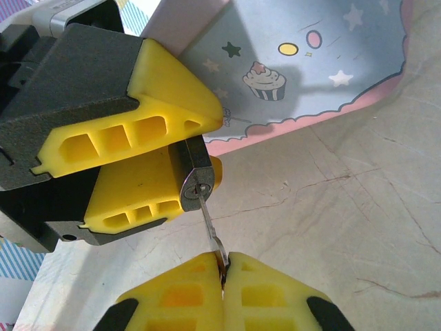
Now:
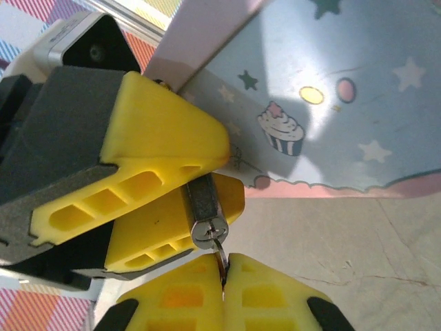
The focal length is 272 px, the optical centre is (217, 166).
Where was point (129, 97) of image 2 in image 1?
moved
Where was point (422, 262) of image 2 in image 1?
[345, 160]
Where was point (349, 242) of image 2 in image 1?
[285, 166]
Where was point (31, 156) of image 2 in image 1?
moved
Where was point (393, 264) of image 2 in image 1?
[322, 170]
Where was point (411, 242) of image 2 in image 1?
[336, 148]
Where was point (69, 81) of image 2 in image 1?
moved
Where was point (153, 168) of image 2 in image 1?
moved
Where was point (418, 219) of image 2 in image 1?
[341, 129]
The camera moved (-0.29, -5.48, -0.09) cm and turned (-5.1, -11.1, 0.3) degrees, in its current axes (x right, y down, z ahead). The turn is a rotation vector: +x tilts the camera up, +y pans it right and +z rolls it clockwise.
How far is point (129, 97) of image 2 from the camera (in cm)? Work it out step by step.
In image 1: it moved, so can't triangulate
Depth by eye: about 7.8 cm
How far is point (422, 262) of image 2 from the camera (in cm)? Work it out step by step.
In image 1: (345, 160)
Lens distortion: small
With the camera's turn undone = (345, 160) rotated by (5.1, 11.1, -0.3) degrees = (418, 132)
Parallax in y = 132 - 262 = -130 px
Pixels from centre = 132 - 166 = -34 px
Depth = (focal length * move down - pixels from centre * move ahead) / parallax = (272 * (-5.48) - (-34) * (-0.09)) / (-130) = (-1490.56 - 3.06) / (-130) = -1493.62 / (-130) = 11.5 cm
